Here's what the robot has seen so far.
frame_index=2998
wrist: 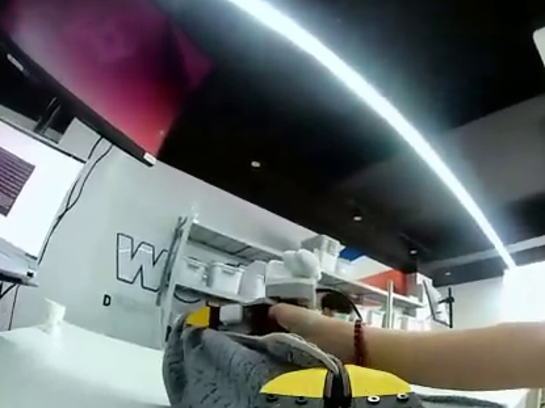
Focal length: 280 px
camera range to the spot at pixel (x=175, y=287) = 2.59 m
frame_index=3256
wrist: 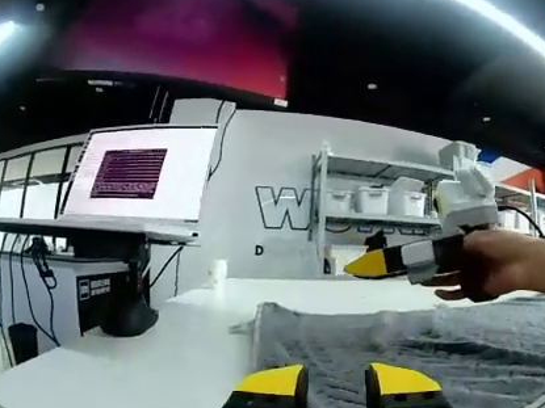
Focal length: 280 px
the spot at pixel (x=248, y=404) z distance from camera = 0.07 m
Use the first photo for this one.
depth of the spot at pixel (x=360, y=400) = 0.07 m
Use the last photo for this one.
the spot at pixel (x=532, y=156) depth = 2.43 m
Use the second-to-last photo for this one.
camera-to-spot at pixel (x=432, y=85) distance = 2.13 m
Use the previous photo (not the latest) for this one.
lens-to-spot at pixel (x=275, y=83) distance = 2.55 m
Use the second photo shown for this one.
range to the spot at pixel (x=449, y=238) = 0.25 m
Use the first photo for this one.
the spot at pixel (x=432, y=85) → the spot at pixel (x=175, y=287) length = 3.16 m
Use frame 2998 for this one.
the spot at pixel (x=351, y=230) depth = 4.24 m
